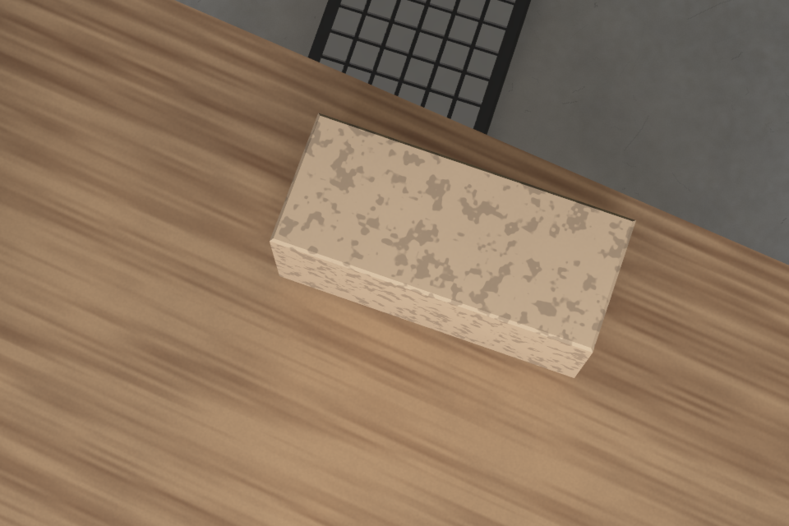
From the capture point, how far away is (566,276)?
39.9cm

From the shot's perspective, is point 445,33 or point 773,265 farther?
point 445,33

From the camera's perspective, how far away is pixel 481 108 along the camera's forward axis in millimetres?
1072

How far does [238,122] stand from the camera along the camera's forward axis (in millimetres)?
450

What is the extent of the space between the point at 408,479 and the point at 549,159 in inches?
26.40

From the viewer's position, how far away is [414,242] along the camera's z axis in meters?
0.401

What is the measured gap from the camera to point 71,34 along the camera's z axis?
0.456 metres

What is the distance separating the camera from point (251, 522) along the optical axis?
1.395ft

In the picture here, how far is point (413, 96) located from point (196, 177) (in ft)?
2.077

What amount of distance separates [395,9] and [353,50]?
4.2 cm

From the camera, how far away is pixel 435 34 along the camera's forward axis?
3.555ft

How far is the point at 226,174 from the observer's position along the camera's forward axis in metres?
0.447

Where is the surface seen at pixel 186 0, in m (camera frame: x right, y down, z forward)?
(-0.142, -0.179, 1.103)

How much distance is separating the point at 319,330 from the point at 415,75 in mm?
654

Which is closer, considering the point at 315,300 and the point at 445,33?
the point at 315,300

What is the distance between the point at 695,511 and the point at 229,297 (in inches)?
5.40

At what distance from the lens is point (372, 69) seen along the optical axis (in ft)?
3.530

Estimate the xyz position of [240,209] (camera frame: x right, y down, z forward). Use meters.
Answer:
(-0.042, -0.015, 0.445)

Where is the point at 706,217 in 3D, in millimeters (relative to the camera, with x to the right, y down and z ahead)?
(207, -30, 1070)

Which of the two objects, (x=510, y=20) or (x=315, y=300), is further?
(x=510, y=20)

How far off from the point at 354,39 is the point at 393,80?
3.9 cm
